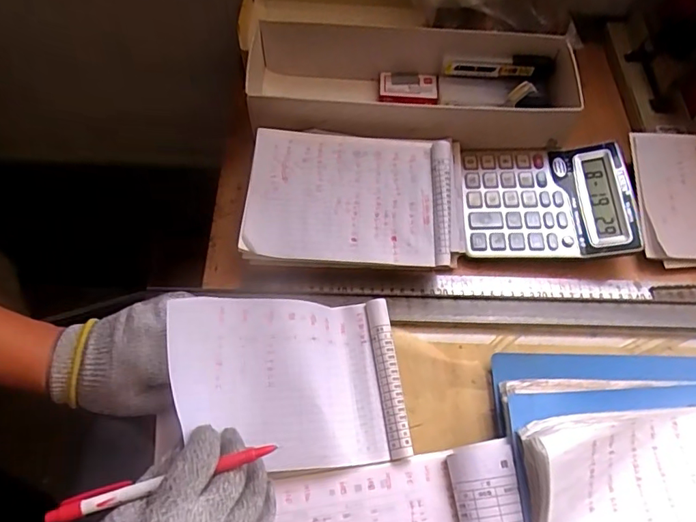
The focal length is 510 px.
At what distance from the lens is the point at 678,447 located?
1.318 ft

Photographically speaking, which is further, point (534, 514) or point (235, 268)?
point (235, 268)

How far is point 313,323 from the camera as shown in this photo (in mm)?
430

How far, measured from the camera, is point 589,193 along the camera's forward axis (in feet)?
1.75

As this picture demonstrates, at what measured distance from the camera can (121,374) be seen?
38.4 centimetres

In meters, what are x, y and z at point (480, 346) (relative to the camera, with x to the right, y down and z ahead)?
(0.122, 0.079, 0.466)

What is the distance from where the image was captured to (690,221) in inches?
20.64

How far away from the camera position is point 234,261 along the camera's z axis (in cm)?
49.6

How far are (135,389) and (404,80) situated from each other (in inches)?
17.64

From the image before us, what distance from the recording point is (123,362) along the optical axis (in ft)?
1.26

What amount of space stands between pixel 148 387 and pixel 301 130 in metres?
0.29

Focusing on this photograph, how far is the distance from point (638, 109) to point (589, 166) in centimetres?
17.4

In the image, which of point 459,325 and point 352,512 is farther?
point 459,325

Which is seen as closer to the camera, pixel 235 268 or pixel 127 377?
pixel 127 377

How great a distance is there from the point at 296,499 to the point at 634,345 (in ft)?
1.10

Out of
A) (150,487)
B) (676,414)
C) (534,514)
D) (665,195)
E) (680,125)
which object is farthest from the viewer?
(680,125)

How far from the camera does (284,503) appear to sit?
39.1cm

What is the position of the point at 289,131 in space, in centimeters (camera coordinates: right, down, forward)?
(-5.8, -13.1, 51.5)

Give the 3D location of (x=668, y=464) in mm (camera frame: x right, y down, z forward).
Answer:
(251, 160, 395)

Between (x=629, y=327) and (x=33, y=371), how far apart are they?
1.691ft

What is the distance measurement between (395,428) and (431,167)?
25.4cm

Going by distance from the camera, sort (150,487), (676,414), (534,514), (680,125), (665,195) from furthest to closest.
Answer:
(680,125)
(665,195)
(676,414)
(534,514)
(150,487)

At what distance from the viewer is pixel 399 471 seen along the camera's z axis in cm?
40.5
